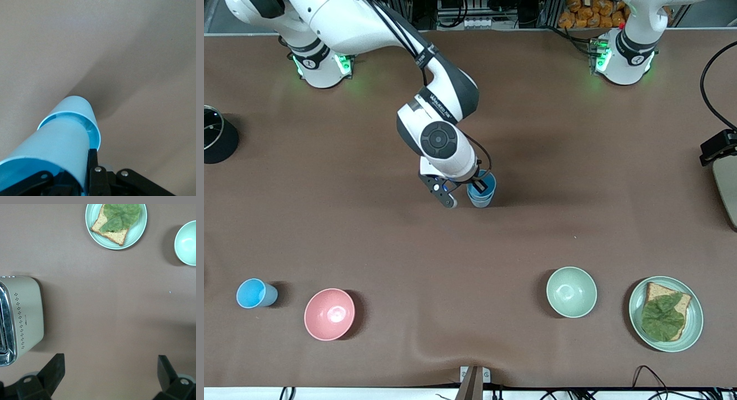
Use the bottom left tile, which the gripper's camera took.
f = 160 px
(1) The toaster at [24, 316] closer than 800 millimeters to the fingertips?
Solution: yes
